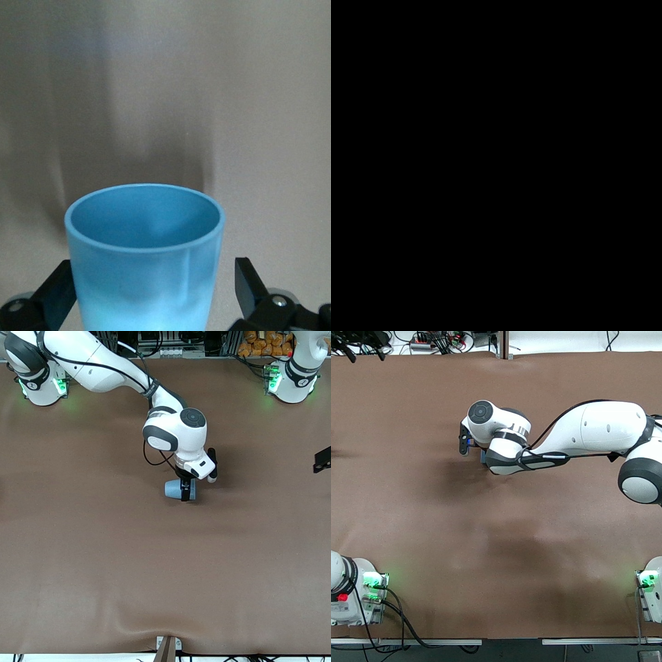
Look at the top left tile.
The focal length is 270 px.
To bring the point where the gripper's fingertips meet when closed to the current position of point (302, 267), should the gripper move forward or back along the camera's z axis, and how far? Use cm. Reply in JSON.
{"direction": "forward", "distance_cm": 3.4}

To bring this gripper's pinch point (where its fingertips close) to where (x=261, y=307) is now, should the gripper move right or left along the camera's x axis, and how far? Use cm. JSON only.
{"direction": "right", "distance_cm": 4.2}

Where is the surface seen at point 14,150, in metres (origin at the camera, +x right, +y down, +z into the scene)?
(-0.085, -0.008, 0.153)

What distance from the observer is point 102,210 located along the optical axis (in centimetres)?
15.1

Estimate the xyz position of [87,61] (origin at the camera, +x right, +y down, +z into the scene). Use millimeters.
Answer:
(-44, -58, 151)

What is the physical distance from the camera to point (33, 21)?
14.5 cm

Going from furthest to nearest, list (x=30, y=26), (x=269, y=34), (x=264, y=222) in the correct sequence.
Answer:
(x=264, y=222) > (x=269, y=34) > (x=30, y=26)

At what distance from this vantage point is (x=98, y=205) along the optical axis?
0.15 metres

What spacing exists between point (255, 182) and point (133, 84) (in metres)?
0.10

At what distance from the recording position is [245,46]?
6.45 inches

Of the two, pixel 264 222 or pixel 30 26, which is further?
pixel 264 222

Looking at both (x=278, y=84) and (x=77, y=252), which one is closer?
(x=77, y=252)

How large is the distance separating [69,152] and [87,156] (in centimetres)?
1.1

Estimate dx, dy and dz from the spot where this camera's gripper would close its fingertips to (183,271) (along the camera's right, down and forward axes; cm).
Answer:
(1.3, -1.5, -5.1)

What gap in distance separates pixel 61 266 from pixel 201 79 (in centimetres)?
13.2

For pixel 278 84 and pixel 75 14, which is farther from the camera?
pixel 278 84

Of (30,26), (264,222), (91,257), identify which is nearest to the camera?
(91,257)

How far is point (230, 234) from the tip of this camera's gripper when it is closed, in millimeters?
55

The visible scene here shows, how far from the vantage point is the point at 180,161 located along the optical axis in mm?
168

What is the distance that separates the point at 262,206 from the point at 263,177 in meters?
0.02

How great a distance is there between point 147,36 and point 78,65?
4.3 cm

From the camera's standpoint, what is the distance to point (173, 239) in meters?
0.16

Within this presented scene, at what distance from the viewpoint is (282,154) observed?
0.587ft

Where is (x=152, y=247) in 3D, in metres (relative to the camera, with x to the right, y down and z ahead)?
(-0.008, 0.049, 0.162)

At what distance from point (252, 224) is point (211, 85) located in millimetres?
99

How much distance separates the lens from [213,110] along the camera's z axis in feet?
0.55

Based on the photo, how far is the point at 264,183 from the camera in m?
0.18
